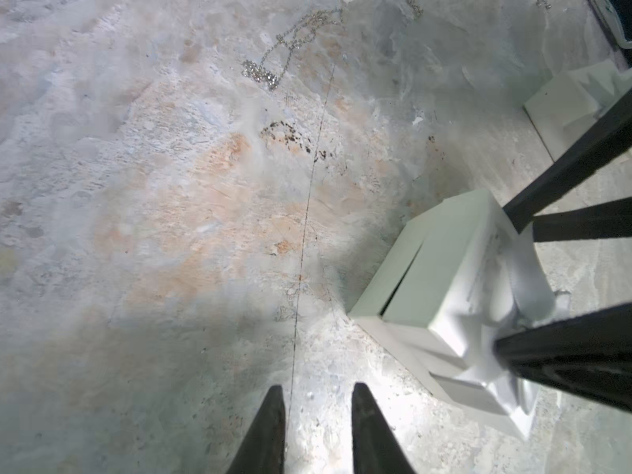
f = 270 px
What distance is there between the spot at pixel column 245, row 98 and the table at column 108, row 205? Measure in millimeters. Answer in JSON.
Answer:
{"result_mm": 93}
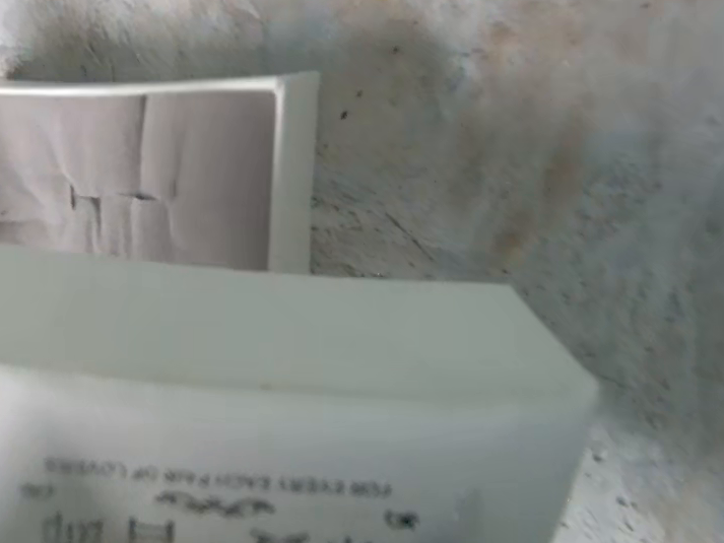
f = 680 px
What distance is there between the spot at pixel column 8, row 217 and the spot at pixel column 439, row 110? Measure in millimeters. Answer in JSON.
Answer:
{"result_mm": 91}
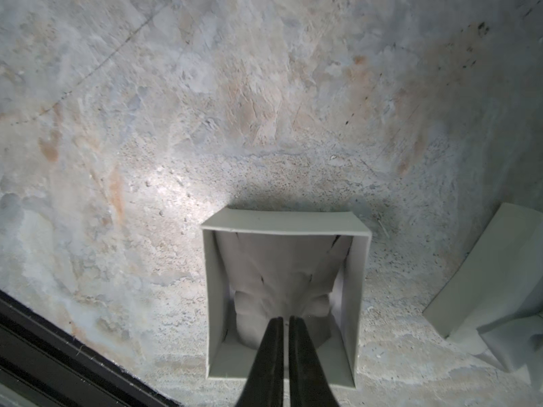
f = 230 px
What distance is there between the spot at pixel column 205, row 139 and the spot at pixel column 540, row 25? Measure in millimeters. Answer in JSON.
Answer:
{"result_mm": 170}
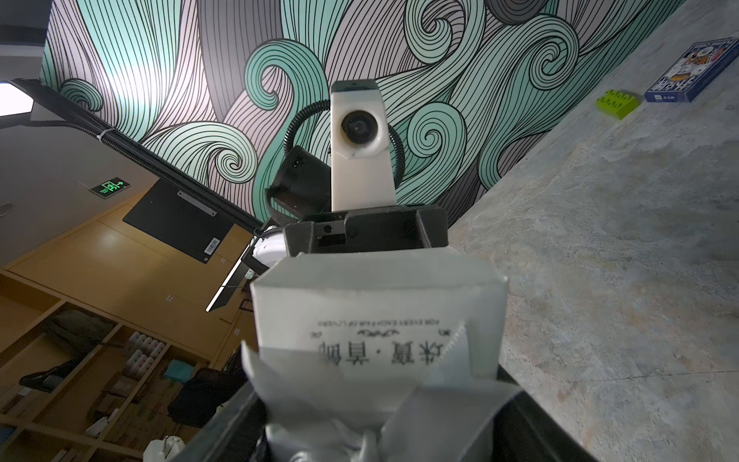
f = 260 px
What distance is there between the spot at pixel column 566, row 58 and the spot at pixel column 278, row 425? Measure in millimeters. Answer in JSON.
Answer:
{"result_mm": 804}
